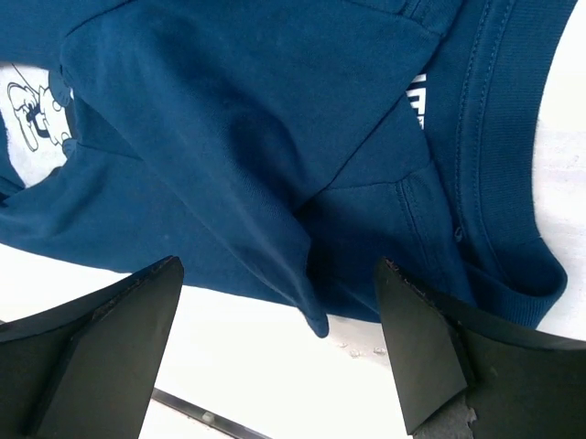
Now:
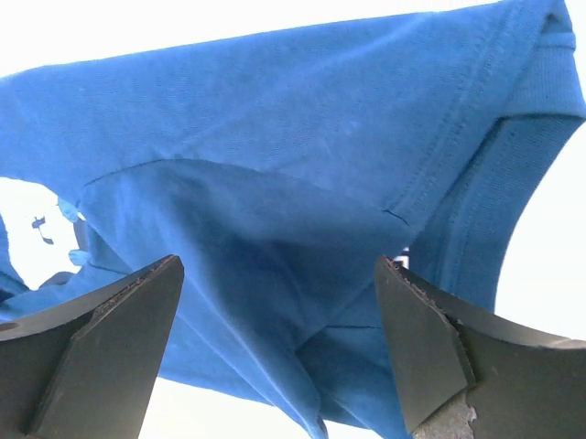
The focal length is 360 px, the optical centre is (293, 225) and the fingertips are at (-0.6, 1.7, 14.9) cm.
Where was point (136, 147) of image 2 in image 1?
out of view
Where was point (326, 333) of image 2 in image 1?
[328, 197]
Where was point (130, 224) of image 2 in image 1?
[111, 71]
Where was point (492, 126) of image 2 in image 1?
out of view
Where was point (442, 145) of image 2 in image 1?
out of view
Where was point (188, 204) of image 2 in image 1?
[173, 41]
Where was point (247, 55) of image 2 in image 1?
out of view
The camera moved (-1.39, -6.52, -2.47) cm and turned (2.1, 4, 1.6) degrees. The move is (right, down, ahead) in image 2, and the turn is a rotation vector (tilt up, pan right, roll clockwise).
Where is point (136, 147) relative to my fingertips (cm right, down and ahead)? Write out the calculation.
Same point in image 1: out of view, so can't triangulate
Depth by eye ≈ 18.6 cm
Right of the camera = (x - centre x) * depth / focal length = (136 - 293) * 18.6 / 360 = -8.1 cm
Down from the camera = (y - centre y) * depth / focal length = (147 - 225) * 18.6 / 360 = -4.0 cm
Offset = (right, down, depth) - fingertips = (-8.1, -4.0, 18.6) - (-0.6, 1.7, 14.9) = (-7.5, -5.7, 3.7) cm
Between the fingers? no
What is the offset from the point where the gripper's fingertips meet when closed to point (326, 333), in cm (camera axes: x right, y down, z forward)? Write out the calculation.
Same point in image 1: (328, 197)
Lens distortion: small
Without the rotation = (328, 197) rotated by (-2.1, -4, -1.6) degrees = (302, 210)
Disparity in y = 210 - 333 = -123 px
Pixels from centre = 210 - 225 = -15 px
Depth = (focal length * move down - pixels from centre * move ahead) / disparity = (360 * (-6.52) - (-15) * (-2.47)) / (-123) = (-2347.2 - 37.05) / (-123) = -2384.25 / (-123) = 19.4 cm
Right of the camera = (x - centre x) * depth / focal length = (326 - 293) * 19.4 / 360 = 1.8 cm
Down from the camera = (y - centre y) * depth / focal length = (333 - 225) * 19.4 / 360 = 5.8 cm
Offset = (right, down, depth) - fingertips = (1.8, 5.8, 19.4) - (-0.6, 1.7, 14.9) = (2.4, 4.1, 4.5) cm
Between the fingers? no
